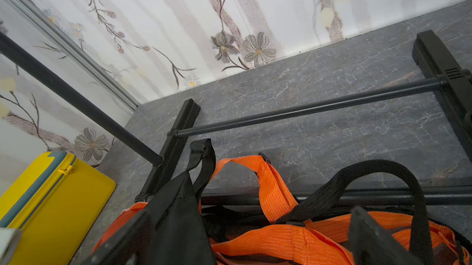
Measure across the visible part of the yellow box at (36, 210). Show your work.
Actual size ~ 20.1 cm
Edge pixels: (6, 191), (82, 240)
Size in pixels = sqrt((82 - 6)**2 + (240 - 191)**2) = 90 px
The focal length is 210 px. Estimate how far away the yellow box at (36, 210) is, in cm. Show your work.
Distance from the camera = focal length * actual size / size in pixels = 210 * 20.1 / 90 = 46.9 cm
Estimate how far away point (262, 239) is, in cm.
29.0
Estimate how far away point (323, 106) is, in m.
0.398
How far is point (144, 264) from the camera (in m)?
0.090
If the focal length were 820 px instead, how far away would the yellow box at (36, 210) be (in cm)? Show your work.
Distance from the camera = focal length * actual size / size in pixels = 820 * 20.1 / 90 = 183.1 cm
